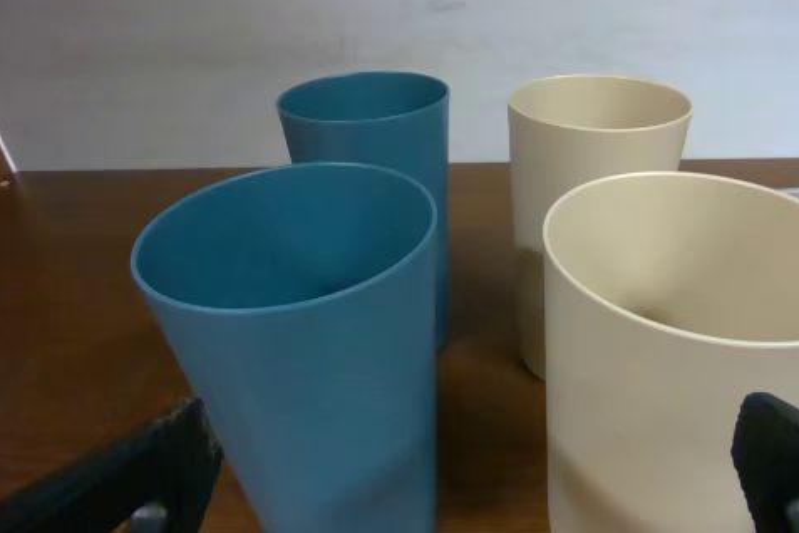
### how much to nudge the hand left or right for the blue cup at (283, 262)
left 2.9 inches

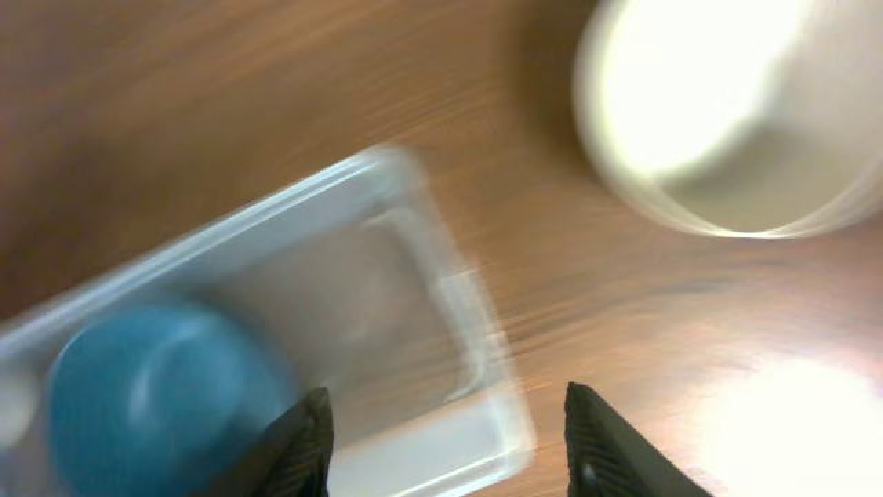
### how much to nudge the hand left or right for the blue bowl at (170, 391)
left 7.8 inches

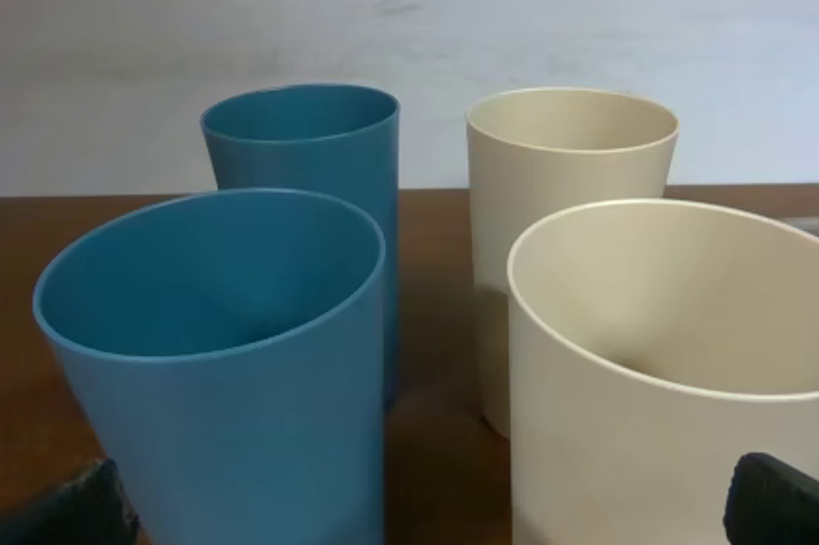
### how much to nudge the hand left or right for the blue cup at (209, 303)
left 2.9 inches

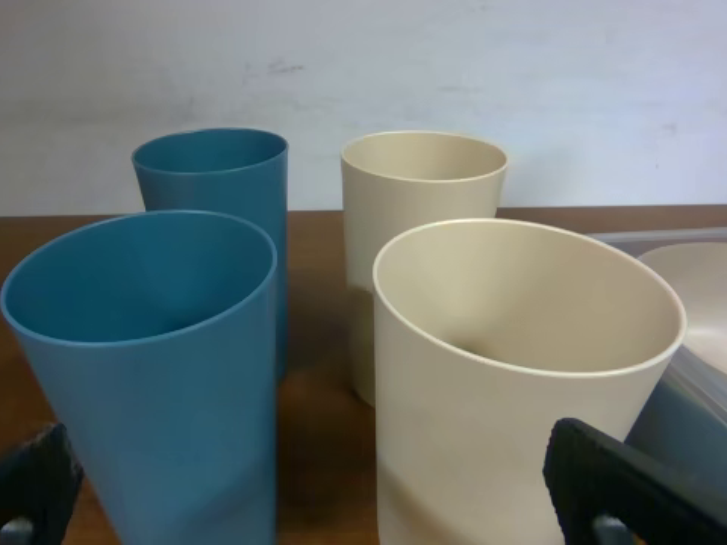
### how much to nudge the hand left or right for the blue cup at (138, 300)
left 2.9 inches

